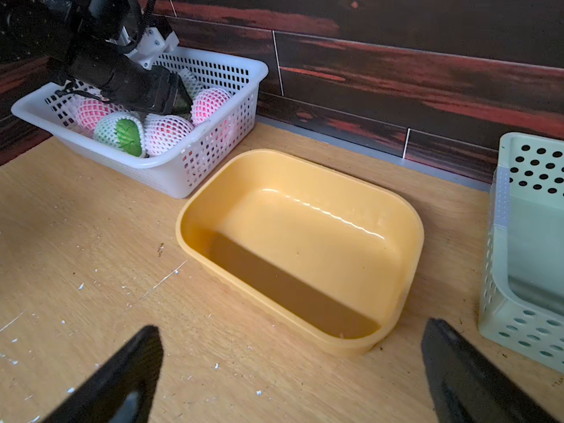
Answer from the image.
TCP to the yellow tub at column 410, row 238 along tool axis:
0.176 m
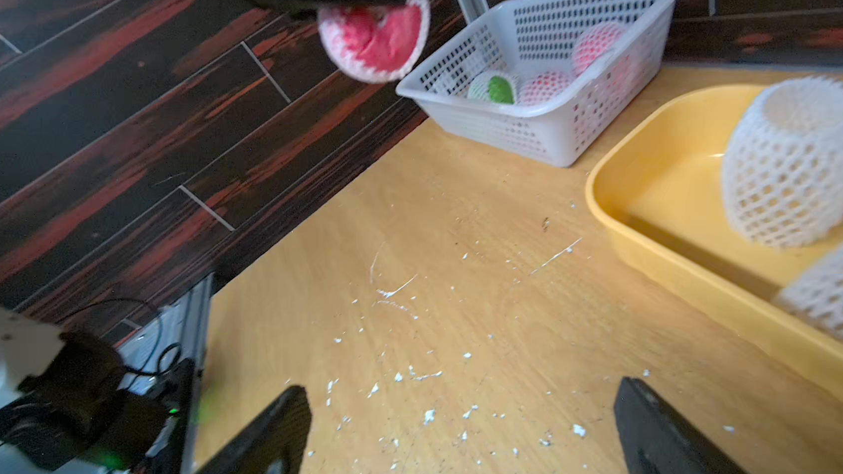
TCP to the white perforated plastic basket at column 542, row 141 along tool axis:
0.287 m
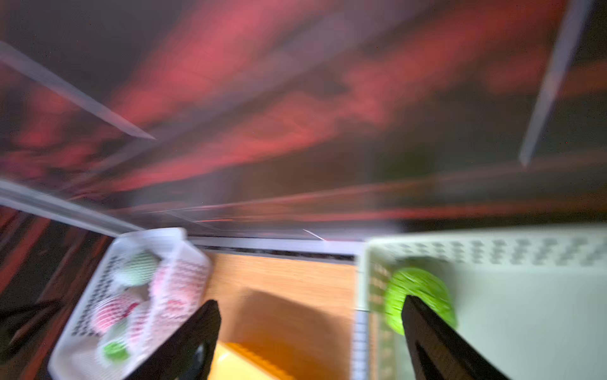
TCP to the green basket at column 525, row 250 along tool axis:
0.081 m
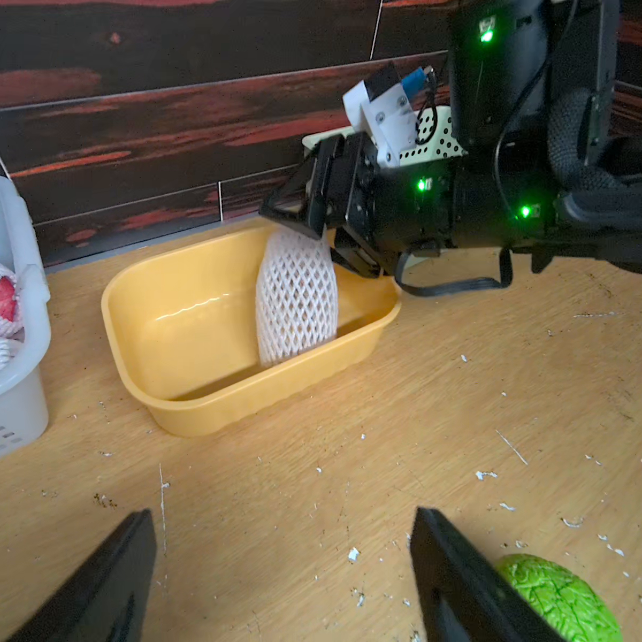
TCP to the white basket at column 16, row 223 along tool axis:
0.227 m
